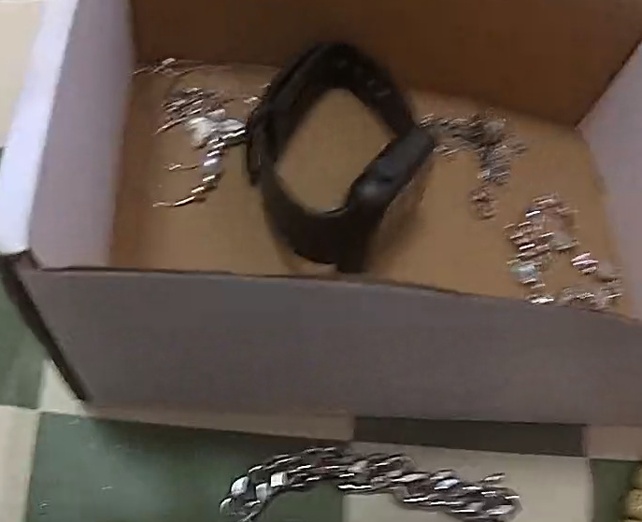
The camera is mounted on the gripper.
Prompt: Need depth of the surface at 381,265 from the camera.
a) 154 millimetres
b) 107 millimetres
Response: a)

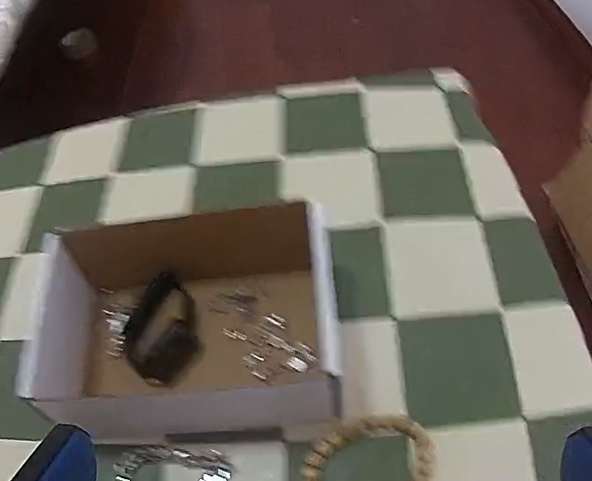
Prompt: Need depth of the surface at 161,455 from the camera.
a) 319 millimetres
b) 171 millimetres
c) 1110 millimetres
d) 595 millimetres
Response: a)

